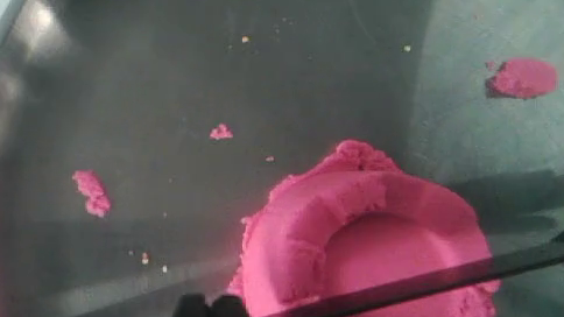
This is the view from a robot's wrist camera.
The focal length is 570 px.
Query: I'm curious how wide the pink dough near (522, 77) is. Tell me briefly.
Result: Width-wise, the pink dough near (522, 77) comes in at 1.4cm.
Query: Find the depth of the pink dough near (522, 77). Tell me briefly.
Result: The camera is separated from the pink dough near (522, 77) by 19.1cm.
